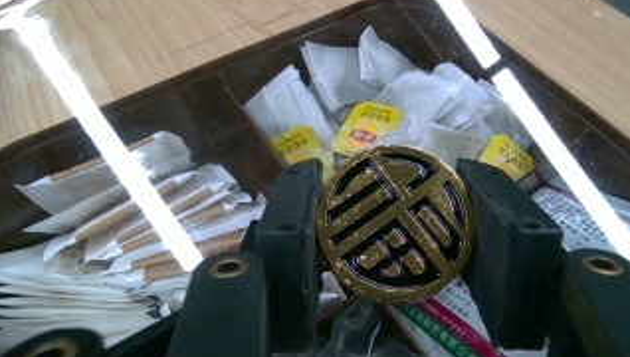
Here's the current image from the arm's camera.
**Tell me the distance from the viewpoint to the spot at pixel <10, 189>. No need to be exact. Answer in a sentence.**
The depth is 19 centimetres.

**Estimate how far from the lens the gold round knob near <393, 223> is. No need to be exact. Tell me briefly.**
About 9 centimetres.

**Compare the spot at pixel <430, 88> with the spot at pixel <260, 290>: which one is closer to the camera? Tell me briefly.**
The spot at pixel <260, 290>, by the look of it.

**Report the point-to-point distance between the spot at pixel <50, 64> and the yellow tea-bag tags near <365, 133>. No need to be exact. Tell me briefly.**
Straight line: 23 centimetres.

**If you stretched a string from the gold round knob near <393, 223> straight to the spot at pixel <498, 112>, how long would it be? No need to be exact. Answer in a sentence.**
They're about 15 centimetres apart.

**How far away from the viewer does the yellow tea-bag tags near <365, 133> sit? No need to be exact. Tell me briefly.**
About 20 centimetres from the camera.

